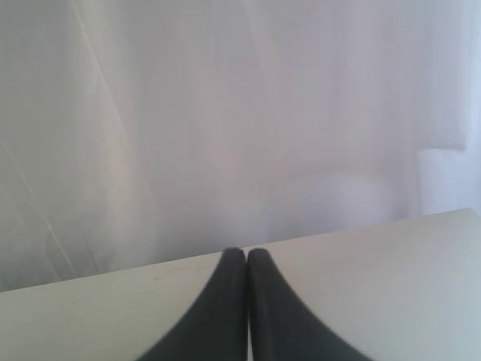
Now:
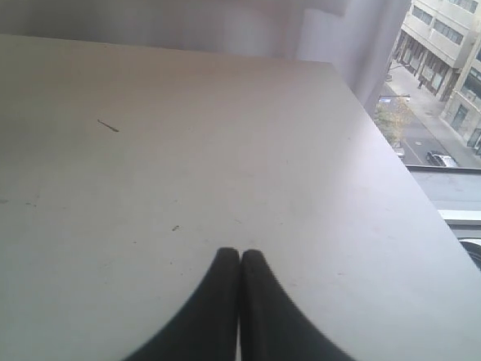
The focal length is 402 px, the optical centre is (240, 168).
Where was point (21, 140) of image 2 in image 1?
out of view
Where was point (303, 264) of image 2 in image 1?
out of view
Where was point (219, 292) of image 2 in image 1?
on the gripper
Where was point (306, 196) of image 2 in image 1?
out of view
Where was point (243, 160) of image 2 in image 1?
out of view
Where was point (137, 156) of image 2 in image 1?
out of view
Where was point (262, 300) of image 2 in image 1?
on the gripper
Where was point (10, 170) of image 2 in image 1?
out of view
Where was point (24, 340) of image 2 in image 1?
out of view
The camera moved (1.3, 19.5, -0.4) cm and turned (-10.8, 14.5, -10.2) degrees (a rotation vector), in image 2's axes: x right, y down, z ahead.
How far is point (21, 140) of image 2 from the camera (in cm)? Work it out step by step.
Same point in image 1: out of view, so can't triangulate
Depth by eye: about 43.2 cm
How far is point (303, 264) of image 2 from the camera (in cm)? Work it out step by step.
Same point in image 1: out of view, so can't triangulate
Depth by eye: about 32.5 cm
